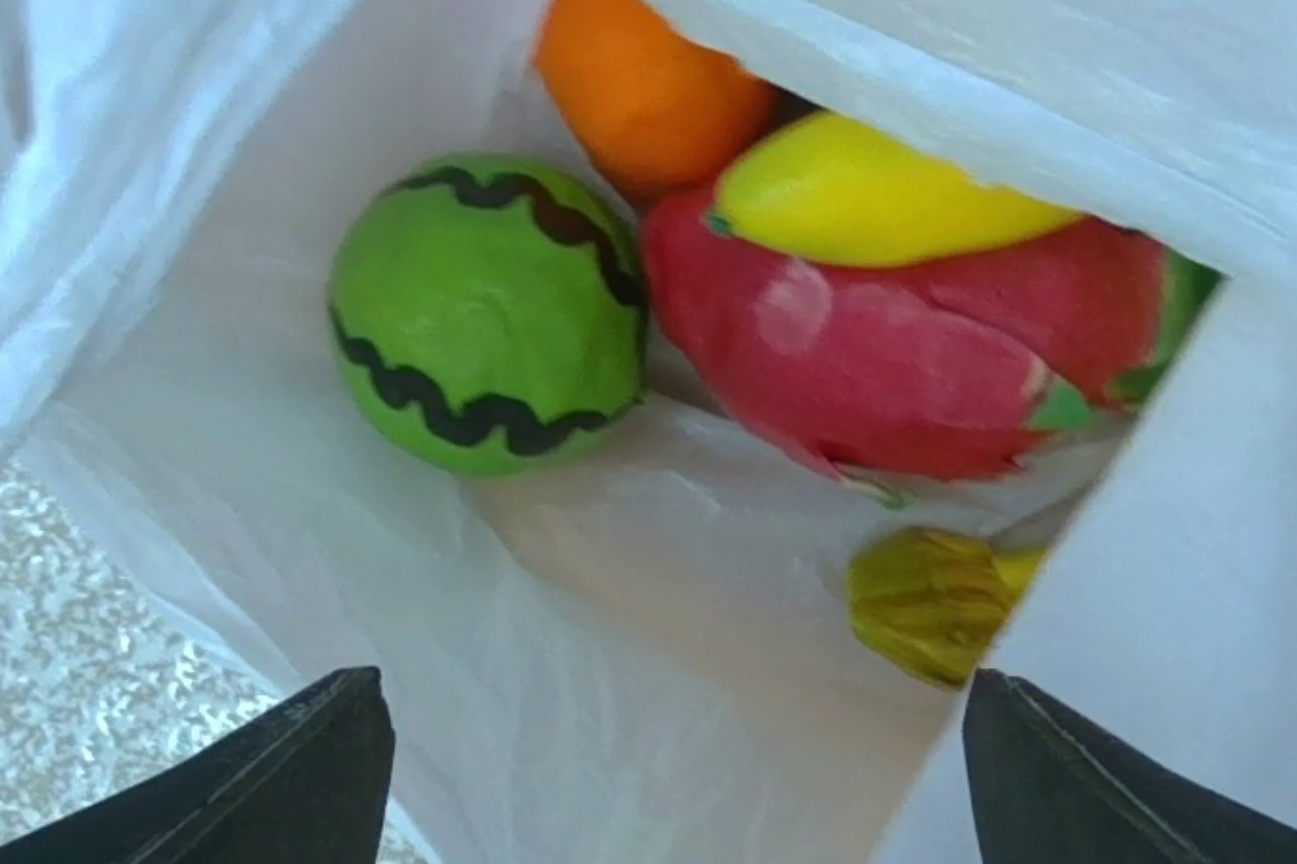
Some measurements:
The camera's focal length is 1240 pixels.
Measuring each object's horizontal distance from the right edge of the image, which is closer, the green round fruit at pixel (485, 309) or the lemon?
The lemon

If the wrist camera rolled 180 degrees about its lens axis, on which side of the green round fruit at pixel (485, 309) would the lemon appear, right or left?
Left

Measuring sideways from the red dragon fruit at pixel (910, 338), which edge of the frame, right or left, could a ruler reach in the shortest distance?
Right

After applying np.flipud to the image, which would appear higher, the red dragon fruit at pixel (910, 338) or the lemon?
The red dragon fruit

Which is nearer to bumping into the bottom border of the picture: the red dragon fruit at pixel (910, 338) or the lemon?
The red dragon fruit

